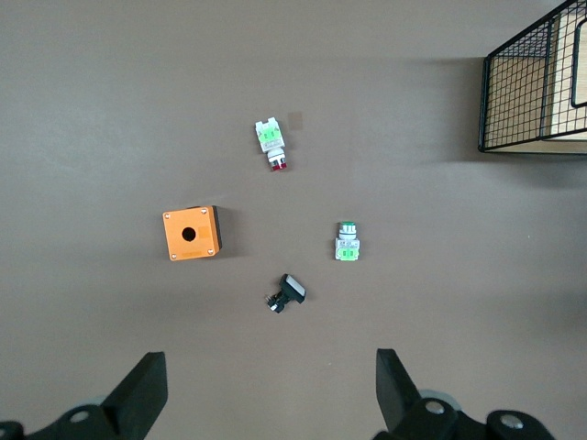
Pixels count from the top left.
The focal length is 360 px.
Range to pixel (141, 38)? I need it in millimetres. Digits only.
575
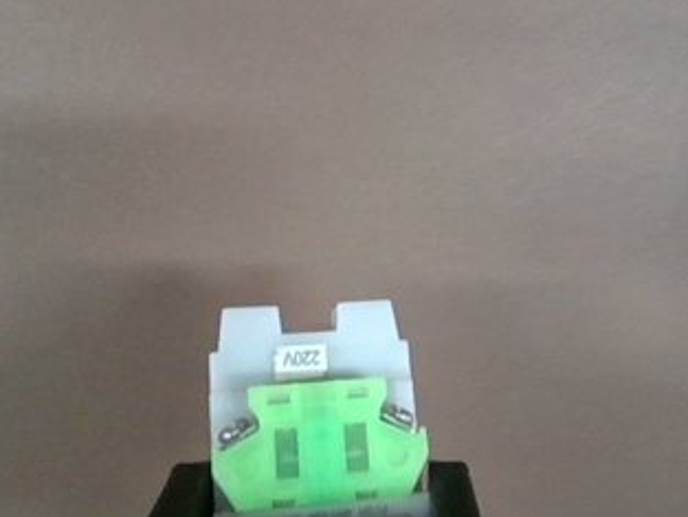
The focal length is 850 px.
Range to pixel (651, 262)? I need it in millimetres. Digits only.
247
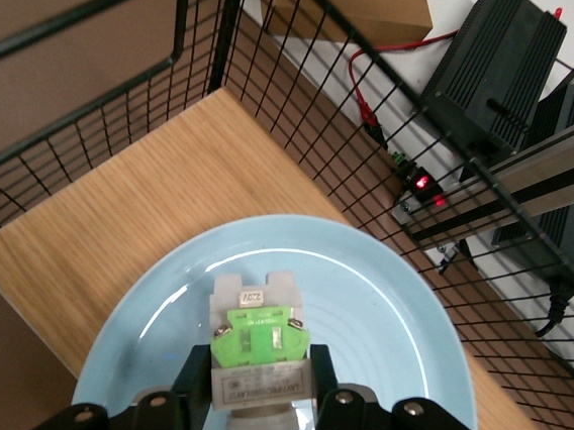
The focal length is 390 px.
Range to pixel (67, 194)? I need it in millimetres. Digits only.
188
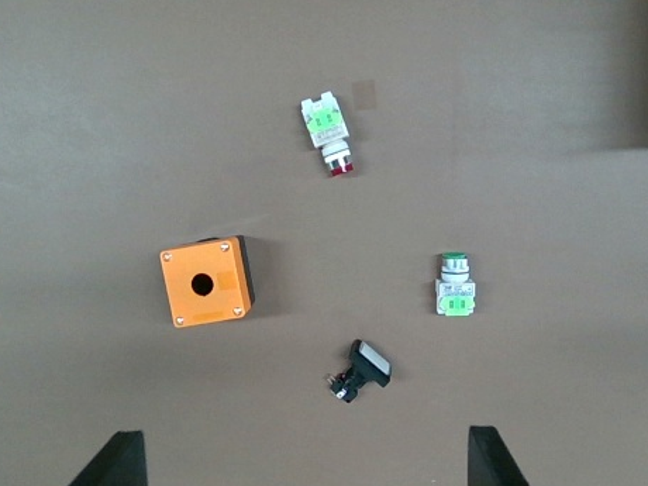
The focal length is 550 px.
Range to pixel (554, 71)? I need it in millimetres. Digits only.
556
